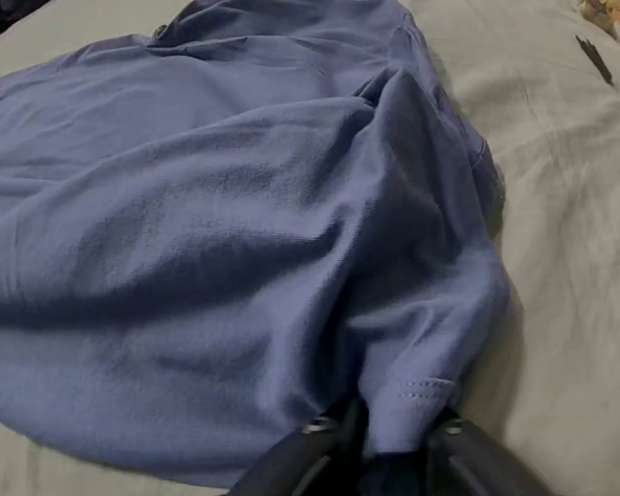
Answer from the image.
Assess if the spot at (456, 197) is at a larger distance from the camera than the spot at (448, 90). Write 1 for yes and 0 for no.
Answer:
0
Which is further off, the spot at (578, 199) or the spot at (423, 256)? Use a full sentence.
Answer:
Between the spot at (578, 199) and the spot at (423, 256), the greater distance from the camera belongs to the spot at (578, 199).
Distance from the spot at (423, 256) to the spot at (268, 137)? Use a full sentence.
Answer:
The straight-line distance between the spot at (268, 137) and the spot at (423, 256) is 8.8 centimetres.
How much distance lies between the spot at (578, 199) and the spot at (456, 197), point to point? Use a full sentence.
Answer:
As the crow flies, the spot at (578, 199) to the spot at (456, 197) is 9.3 centimetres.
How far is the spot at (602, 157) from where the picture was taken? Use a full sentence.
Answer:
Along the camera's viewing axis, the spot at (602, 157) is 16.9 centimetres out.
Which object, the spot at (268, 137) or the spot at (207, 376), has more distance to the camera? Use a full sentence.
Answer:
Between the spot at (268, 137) and the spot at (207, 376), the more distant from the lens is the spot at (268, 137).
What is the true 3D distance from the spot at (207, 376) to the spot at (448, 90)? Use a full sentence.
Answer:
The straight-line distance between the spot at (207, 376) and the spot at (448, 90) is 22.1 centimetres.
